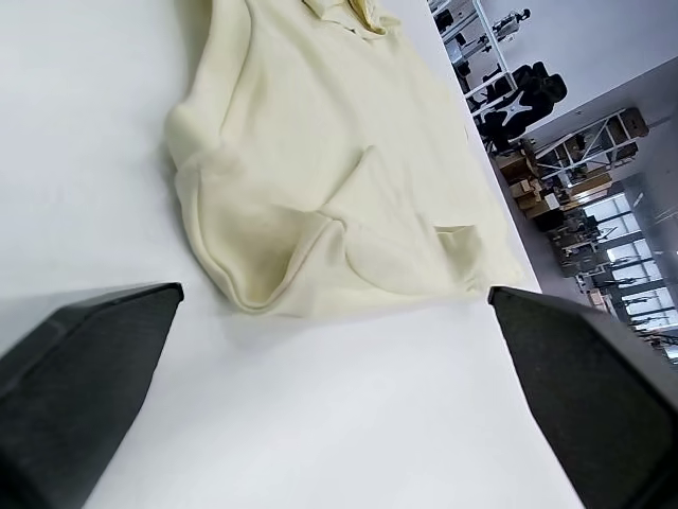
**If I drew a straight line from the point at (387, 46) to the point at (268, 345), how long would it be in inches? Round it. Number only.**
15

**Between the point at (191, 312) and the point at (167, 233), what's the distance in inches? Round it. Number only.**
1

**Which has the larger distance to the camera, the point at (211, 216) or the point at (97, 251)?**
point at (211, 216)

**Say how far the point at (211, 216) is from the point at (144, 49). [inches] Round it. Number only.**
3

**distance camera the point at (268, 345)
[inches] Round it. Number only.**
5

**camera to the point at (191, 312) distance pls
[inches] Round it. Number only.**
4

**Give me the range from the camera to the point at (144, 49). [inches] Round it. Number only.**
5

